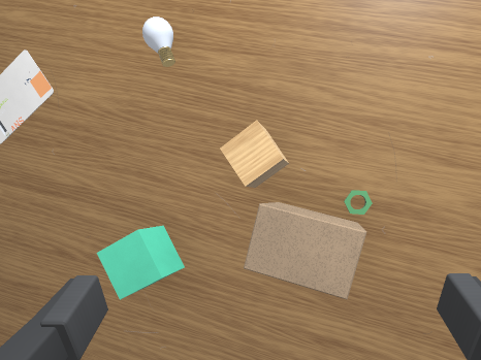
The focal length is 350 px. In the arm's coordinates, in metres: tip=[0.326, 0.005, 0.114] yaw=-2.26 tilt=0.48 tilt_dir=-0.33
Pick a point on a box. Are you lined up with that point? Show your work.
Box: pixel (306, 248)
Going straight down, the gripper lands at: (302, 244)
Error right in the picture: about 0.003 m
Error up in the picture: about -0.003 m
Picture right, in the arm's axes = (cos(yaw), sin(yaw)) = (cos(-2.26), sin(-2.26)) = (-0.636, -0.772)
Picture up, in the arm's axes = (-sin(yaw), cos(yaw)) = (0.772, -0.636)
Move = error right * picture right + error up * picture up = 0.003 * (-0.636, -0.772) + (-0.003) * (0.772, -0.636) = (-0.004, 0.000) m
Target = tip + move = (0.326, 0.005) + (-0.004, 0.000) = (0.322, 0.005) m
Distance to move = sqrt((-0.004)^2 + 0.000^2) = 0.004 m
Lined up (within 0.02 m)? 0.004 < 0.02, so yes
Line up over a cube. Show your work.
Cube: pixel (254, 155)
Going straight down, the gripper lands at: (302, 244)
Error right in the picture: about -0.040 m
Error up in the picture: about 0.063 m
Picture right, in the arm's axes = (cos(yaw), sin(yaw)) = (cos(-2.26), sin(-2.26)) = (-0.636, -0.772)
Picture up, in the arm's axes = (-sin(yaw), cos(yaw)) = (0.772, -0.636)
Move = error right * picture right + error up * picture up = -0.040 * (-0.636, -0.772) + 0.063 * (0.772, -0.636) = (0.074, -0.009) m
Target = tip + move = (0.326, 0.005) + (0.074, -0.009) = (0.400, -0.004) m
Distance to move = sqrt(0.074^2 + (-0.009)^2) = 0.075 m
Lined up to begin with (within 0.02 m)? 0.075 >= 0.02, so no
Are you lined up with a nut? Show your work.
Nut: pixel (364, 207)
Going straight down, the gripper lands at: (302, 244)
Error right in the picture: about 0.044 m
Error up in the picture: about 0.021 m
Picture right, in the arm's axes = (cos(yaw), sin(yaw)) = (cos(-2.26), sin(-2.26)) = (-0.636, -0.772)
Picture up, in the arm's axes = (-sin(yaw), cos(yaw)) = (0.772, -0.636)
Move = error right * picture right + error up * picture up = 0.044 * (-0.636, -0.772) + 0.021 * (0.772, -0.636) = (-0.012, -0.047) m
Target = tip + move = (0.326, 0.005) + (-0.012, -0.047) = (0.314, -0.042) m
Distance to move = sqrt((-0.012)^2 + (-0.047)^2) = 0.049 m
Lined up (within 0.02 m)? 0.049 >= 0.02, so no
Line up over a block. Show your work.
Block: pixel (139, 260)
Going straight down, the gripper lands at: (302, 244)
Error right in the picture: about -0.138 m
Error up in the picture: about -0.020 m
Picture right, in the arm's axes = (cos(yaw), sin(yaw)) = (cos(-2.26), sin(-2.26)) = (-0.636, -0.772)
Picture up, in the arm's axes = (-sin(yaw), cos(yaw)) = (0.772, -0.636)
Move = error right * picture right + error up * picture up = -0.138 * (-0.636, -0.772) + (-0.020) * (0.772, -0.636) = (0.072, 0.119) m
Target = tip + move = (0.326, 0.005) + (0.072, 0.119) = (0.398, 0.124) m
Distance to move = sqrt(0.072^2 + 0.119^2) = 0.139 m
Lined up to begin with (within 0.02 m)? 0.139 >= 0.02, so no
